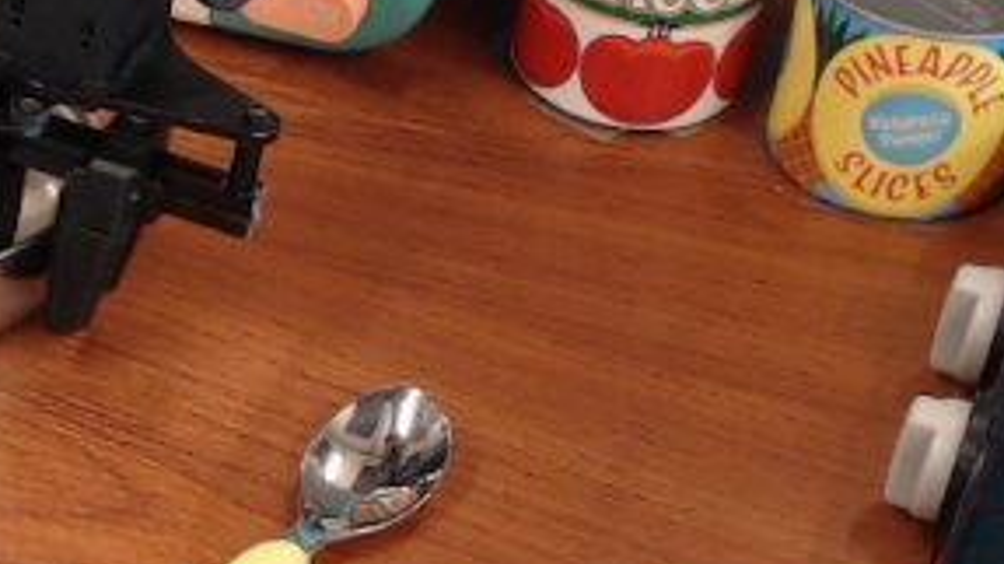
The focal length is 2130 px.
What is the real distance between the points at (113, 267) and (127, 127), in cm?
3.3
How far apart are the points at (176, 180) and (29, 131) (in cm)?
3.6
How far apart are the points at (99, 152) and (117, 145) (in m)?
0.006
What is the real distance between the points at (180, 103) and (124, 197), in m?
0.025
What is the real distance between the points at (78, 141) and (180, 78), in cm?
2.7
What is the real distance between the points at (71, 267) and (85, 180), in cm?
2.5
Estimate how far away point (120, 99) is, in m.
0.466
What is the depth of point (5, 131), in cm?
48.7
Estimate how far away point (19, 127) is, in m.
0.486
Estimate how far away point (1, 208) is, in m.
0.519
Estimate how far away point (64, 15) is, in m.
0.457
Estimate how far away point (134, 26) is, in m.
0.472
